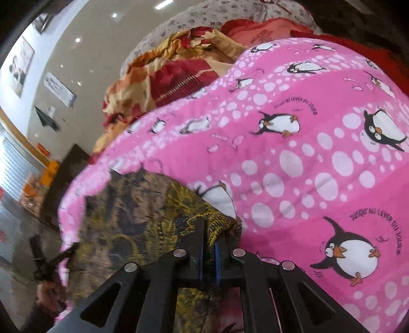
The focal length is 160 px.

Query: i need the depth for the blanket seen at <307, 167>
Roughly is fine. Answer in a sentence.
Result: The blanket seen at <307, 167> is at a depth of 117 millimeters.
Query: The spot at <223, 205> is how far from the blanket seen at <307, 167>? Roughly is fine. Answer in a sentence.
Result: The 3D distance between the blanket seen at <307, 167> and the spot at <223, 205> comes to 87 millimeters.
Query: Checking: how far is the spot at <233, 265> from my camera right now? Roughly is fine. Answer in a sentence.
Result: Relative to the camera, the spot at <233, 265> sits at a depth of 73 millimeters.
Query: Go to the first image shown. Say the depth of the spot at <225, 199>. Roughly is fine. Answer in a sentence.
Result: The estimated depth of the spot at <225, 199> from the camera is 155 millimeters.
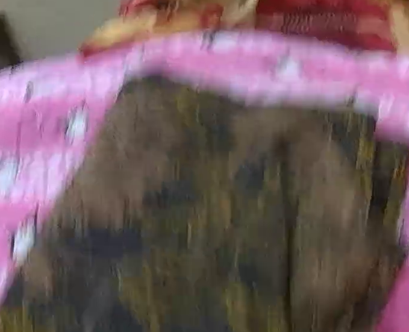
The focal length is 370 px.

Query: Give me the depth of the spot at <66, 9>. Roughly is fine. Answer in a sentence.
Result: The spot at <66, 9> is at a depth of 1483 millimeters.
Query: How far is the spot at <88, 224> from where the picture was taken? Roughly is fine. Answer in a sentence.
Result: From the lens, the spot at <88, 224> is about 239 millimeters away.
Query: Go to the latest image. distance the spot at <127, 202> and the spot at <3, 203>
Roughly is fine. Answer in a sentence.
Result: The 3D distance between the spot at <127, 202> and the spot at <3, 203> comes to 202 millimeters.
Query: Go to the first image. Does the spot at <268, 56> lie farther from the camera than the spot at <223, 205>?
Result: Yes
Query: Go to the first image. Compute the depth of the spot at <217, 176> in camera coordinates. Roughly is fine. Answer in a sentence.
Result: The range from the camera to the spot at <217, 176> is 167 millimeters.
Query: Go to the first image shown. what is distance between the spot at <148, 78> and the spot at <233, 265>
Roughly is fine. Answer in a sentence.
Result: The actual distance between the spot at <148, 78> and the spot at <233, 265> is close to 702 millimeters.
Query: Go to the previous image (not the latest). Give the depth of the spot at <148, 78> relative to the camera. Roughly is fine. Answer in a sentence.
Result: The spot at <148, 78> has a depth from the camera of 527 millimeters.
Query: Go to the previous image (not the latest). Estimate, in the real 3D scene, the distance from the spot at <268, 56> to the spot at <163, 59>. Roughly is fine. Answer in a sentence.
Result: The direct distance between the spot at <268, 56> and the spot at <163, 59> works out to 514 millimeters.
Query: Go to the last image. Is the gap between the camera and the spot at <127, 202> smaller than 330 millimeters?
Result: Yes
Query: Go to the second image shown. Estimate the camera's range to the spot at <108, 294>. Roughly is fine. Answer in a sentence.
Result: Seen from the camera, the spot at <108, 294> lies at a depth of 196 millimeters.
